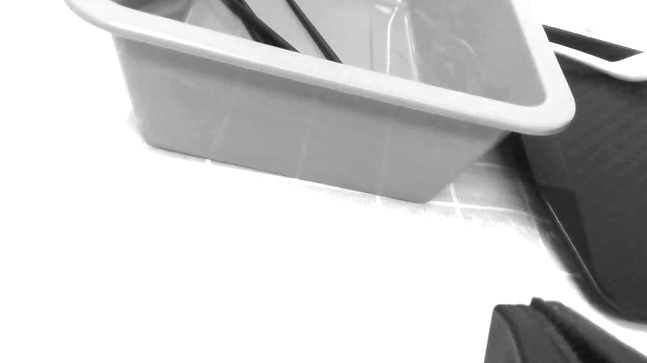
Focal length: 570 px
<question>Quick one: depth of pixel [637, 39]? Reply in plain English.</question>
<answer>Estimated at 58.3 centimetres.</answer>
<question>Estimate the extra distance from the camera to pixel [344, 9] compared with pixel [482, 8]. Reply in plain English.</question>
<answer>My estimate is 9.9 centimetres.</answer>
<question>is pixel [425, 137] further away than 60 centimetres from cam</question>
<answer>No</answer>
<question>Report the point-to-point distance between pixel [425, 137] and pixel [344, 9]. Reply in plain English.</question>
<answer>I'd say 22.6 centimetres.</answer>
